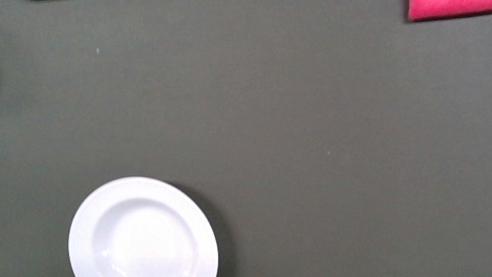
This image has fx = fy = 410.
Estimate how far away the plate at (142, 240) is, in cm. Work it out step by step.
Physical size ≈ 22.3 cm
Edges: (68, 250), (217, 250)
Size in the image = 217 - 68 = 149 px
Depth = focal length × physical size / size in the image = 410 × 22.3 / 149 = 61.4 cm
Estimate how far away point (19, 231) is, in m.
0.628
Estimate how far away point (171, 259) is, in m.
0.598
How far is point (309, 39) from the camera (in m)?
0.544
